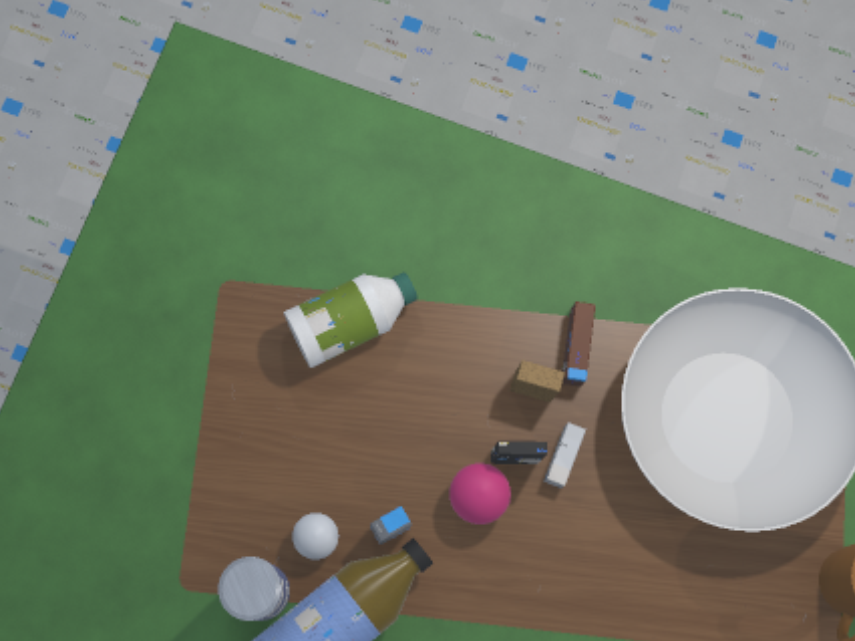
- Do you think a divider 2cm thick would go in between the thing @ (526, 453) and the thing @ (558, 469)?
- Nope.
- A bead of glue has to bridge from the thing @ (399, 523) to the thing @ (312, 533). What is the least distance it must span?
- 3cm.
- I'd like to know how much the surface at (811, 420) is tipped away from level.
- 39 deg.
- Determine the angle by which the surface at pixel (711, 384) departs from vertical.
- 90 deg.
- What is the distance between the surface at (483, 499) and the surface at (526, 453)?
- 6cm.
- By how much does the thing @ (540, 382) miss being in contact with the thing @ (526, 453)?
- 5cm.
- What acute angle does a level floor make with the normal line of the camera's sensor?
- 77 deg.
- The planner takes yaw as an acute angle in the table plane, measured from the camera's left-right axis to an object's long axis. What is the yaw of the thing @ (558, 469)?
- 68 deg.
